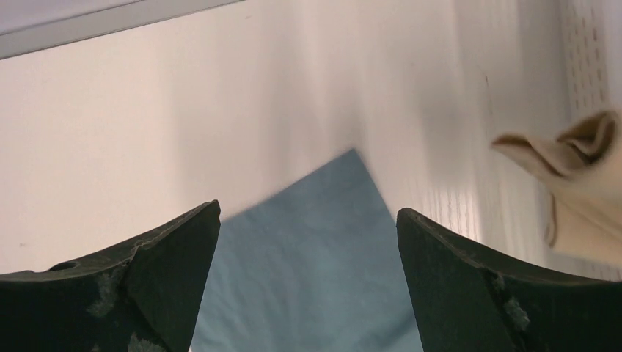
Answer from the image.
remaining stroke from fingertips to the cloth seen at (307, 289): 0.012 m
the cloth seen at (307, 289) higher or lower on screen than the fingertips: lower
